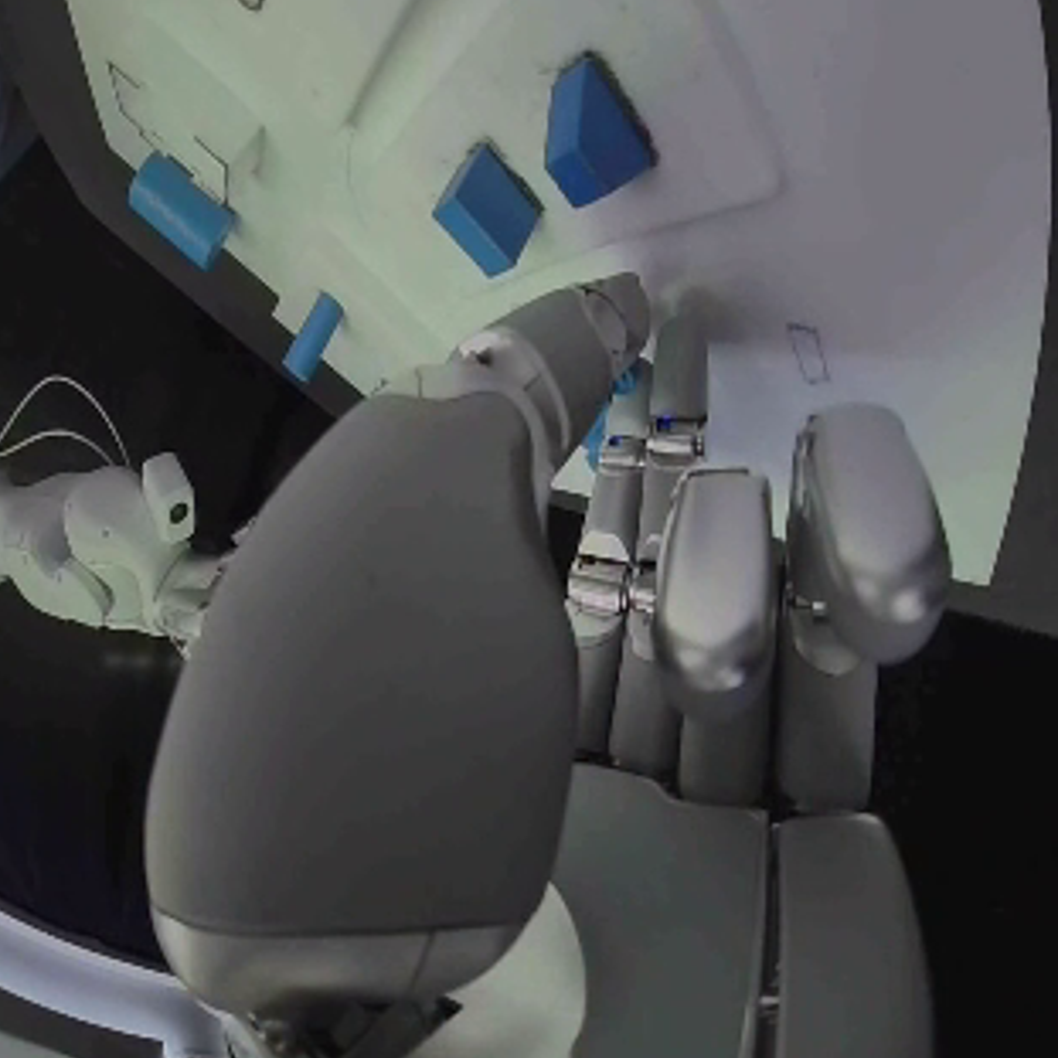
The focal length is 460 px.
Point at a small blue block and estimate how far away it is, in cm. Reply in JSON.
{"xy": [597, 141], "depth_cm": 7.6}
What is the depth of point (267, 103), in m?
0.132
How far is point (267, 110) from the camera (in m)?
0.135
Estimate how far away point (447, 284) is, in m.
0.184
